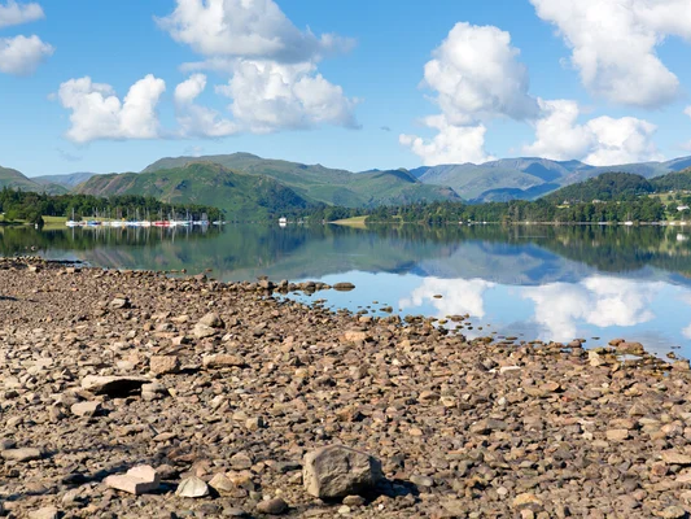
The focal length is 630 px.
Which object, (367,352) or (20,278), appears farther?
(20,278)

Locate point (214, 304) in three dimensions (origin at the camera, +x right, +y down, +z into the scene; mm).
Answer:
(-8585, 2944, 41393)

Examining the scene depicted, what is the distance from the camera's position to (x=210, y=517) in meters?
10.4

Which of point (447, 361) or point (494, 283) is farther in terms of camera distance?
point (494, 283)

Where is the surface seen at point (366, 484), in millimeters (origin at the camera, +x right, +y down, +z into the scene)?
(375, 4079, 11454)

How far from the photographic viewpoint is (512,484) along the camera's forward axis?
12461 mm

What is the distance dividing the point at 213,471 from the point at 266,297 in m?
36.3

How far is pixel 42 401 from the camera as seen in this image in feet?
53.2

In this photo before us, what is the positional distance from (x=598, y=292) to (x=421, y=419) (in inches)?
1705

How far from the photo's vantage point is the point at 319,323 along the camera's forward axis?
115 feet

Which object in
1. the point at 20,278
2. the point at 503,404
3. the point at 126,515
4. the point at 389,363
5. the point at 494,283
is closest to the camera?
the point at 126,515

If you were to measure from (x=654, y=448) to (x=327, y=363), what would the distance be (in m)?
11.1

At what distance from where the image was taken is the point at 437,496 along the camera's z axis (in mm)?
11859

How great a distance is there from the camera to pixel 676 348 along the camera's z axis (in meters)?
31.9

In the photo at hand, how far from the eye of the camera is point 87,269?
67.1 meters

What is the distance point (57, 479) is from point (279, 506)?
4.16 meters

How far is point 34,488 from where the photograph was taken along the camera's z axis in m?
11.1

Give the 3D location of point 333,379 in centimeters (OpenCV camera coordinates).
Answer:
(-37, 381, 2008)

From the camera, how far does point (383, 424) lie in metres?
15.8

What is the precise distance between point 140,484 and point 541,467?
8.03m

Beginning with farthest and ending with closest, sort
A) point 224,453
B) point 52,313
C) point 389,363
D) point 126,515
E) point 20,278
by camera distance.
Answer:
1. point 20,278
2. point 52,313
3. point 389,363
4. point 224,453
5. point 126,515

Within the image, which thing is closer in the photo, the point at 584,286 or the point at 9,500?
the point at 9,500

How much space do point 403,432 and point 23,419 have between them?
8.96 metres
